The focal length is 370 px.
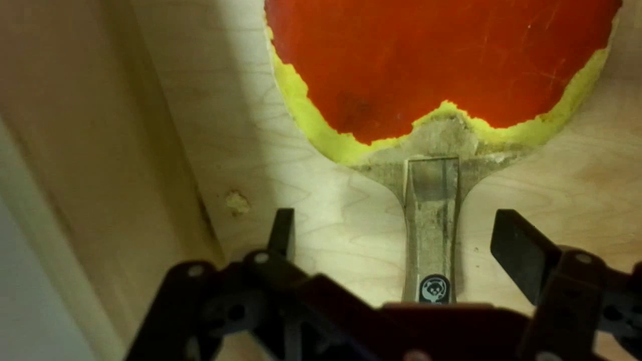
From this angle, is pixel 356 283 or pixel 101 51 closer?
pixel 101 51

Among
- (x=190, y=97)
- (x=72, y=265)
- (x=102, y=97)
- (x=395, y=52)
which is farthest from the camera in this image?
(x=190, y=97)

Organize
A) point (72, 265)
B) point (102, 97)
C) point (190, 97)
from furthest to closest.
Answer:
point (190, 97) → point (102, 97) → point (72, 265)

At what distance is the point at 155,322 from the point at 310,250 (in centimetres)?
12.6

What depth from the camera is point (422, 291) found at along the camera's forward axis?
20.0 cm

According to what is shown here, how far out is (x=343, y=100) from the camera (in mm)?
161

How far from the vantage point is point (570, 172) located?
192mm

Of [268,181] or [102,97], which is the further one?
[268,181]

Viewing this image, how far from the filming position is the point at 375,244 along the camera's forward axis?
20.8 cm

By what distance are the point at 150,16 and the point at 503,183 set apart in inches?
7.48

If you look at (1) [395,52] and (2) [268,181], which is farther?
(2) [268,181]

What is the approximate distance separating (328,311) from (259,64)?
0.12m

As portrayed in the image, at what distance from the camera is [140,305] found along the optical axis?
5.25 inches

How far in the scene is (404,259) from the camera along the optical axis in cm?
21.2

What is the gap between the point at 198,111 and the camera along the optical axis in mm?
179

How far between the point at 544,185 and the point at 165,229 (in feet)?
0.62

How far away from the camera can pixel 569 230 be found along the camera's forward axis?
20.5 cm

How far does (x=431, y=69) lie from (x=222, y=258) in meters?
0.15

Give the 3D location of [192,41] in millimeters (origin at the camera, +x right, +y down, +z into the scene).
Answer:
(-60, -64, 167)

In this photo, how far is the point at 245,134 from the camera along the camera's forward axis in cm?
18.3

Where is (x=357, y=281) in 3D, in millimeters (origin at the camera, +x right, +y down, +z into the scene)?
(20, 58, 217)

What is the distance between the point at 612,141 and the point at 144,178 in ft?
0.73

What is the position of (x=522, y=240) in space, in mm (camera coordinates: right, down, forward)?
(72, 21, 135)
